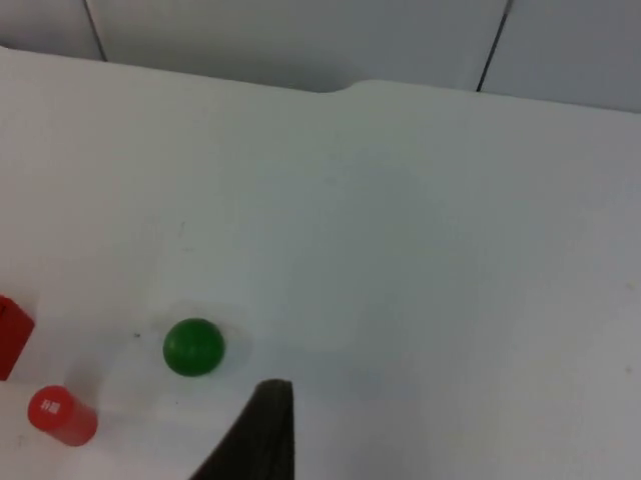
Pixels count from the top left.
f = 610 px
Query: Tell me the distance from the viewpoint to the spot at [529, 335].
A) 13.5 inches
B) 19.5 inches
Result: B)
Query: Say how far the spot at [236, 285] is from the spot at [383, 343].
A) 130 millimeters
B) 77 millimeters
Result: A)
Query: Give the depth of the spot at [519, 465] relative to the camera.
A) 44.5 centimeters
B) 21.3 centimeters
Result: A)
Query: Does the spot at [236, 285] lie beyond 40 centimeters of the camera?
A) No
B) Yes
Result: B)
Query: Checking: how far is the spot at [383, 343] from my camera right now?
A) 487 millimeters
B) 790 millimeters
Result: A)
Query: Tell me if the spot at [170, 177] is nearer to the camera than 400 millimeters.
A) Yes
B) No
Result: B)
